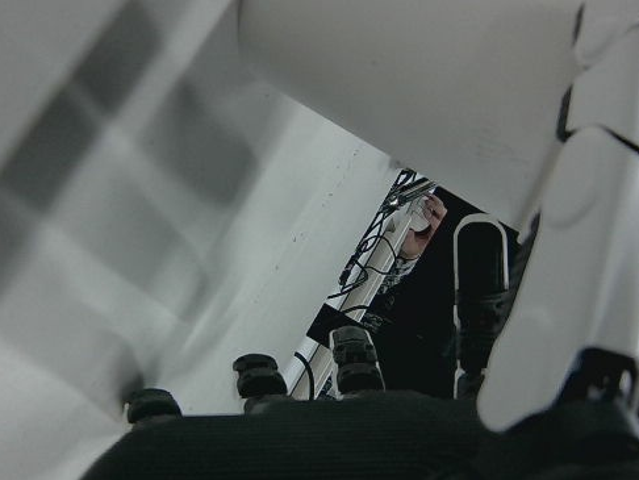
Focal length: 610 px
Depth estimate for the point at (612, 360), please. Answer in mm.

76

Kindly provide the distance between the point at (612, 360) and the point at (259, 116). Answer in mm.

176

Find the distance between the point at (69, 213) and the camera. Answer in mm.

160

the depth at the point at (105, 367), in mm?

214

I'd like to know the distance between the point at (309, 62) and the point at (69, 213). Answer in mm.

81

